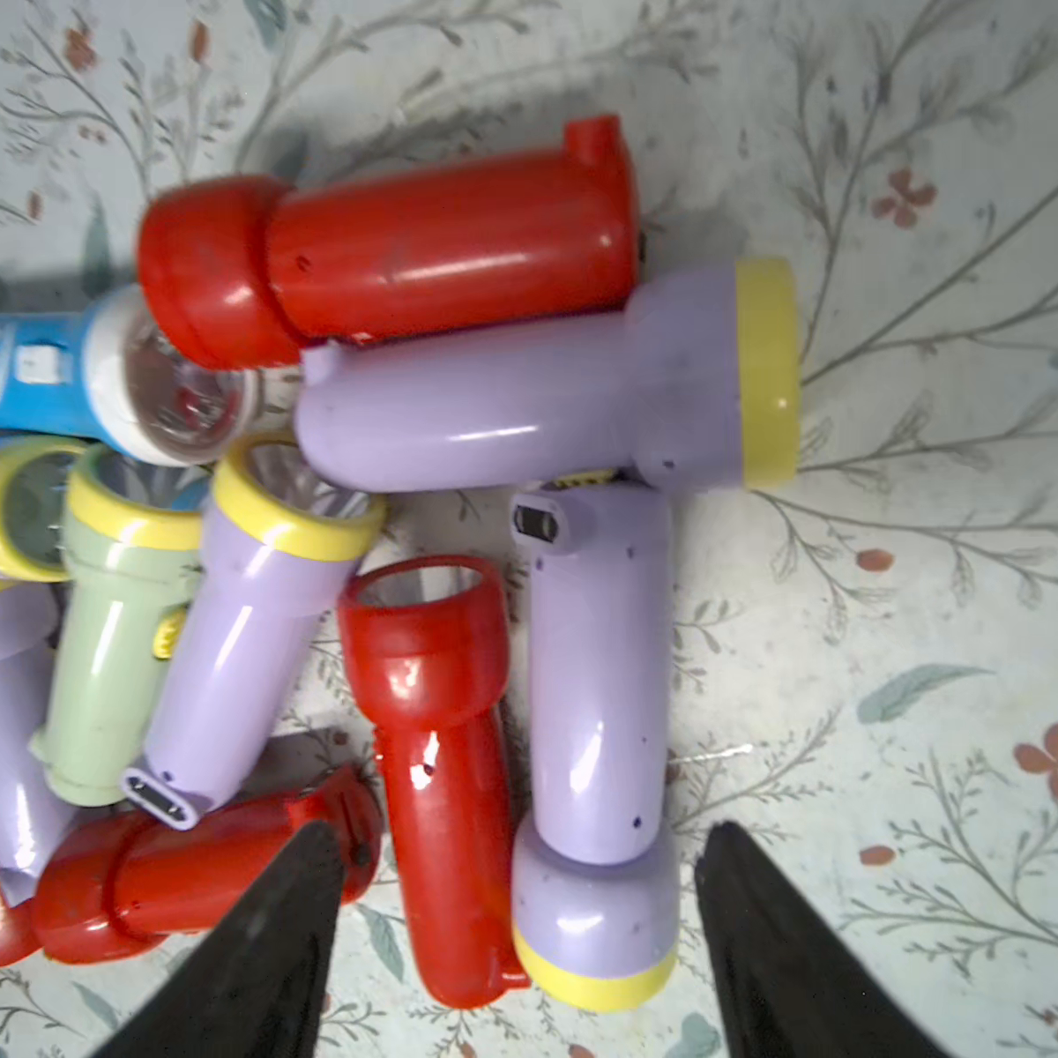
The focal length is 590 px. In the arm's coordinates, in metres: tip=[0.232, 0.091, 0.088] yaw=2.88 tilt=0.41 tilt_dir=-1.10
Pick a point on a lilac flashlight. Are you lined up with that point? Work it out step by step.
Lilac flashlight: at (601, 676)
Where the gripper would land: (589, 710)
Error right in the image ≈ 0.003 m
Error up in the image ≈ 0.008 m
Image right, in the arm's axes = (cos(yaw), sin(yaw)) = (cos(2.88), sin(2.88)) = (-0.966, 0.259)
Image up, in the arm's axes = (-sin(yaw), cos(yaw)) = (-0.259, -0.966)
Move = error right · image right + error up · image up = 0.003 · (-0.966, 0.259) + 0.008 · (-0.259, -0.966) = (-0.005, -0.007) m
Goal = tip + move = (0.232, 0.091) + (-0.005, -0.007) = (0.227, 0.084) m
Length of the move = √((-0.005)² + (-0.007)²) = 0.009 m
Lined up (within 0.02 m)? 0.009 < 0.02, so yes
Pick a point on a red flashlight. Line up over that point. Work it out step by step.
Red flashlight: at (439, 778)
Where the gripper would land: (589, 710)
Error right in the image ≈ -0.040 m
Error up in the image ≈ -0.024 m
Image right, in the arm's axes = (cos(yaw), sin(yaw)) = (cos(2.88), sin(2.88)) = (-0.966, 0.259)
Image up, in the arm's axes = (-sin(yaw), cos(yaw)) = (-0.259, -0.966)
Move = error right · image right + error up · image up = -0.040 · (-0.966, 0.259) + (-0.024) · (-0.259, -0.966) = (0.045, 0.013) m
Goal = tip + move = (0.232, 0.091) + (0.045, 0.013) = (0.277, 0.104) m
Length of the move = √(0.045² + 0.013²) = 0.047 m
Lined up before the move (within 0.02 m)? 0.047 ≥ 0.02, so no
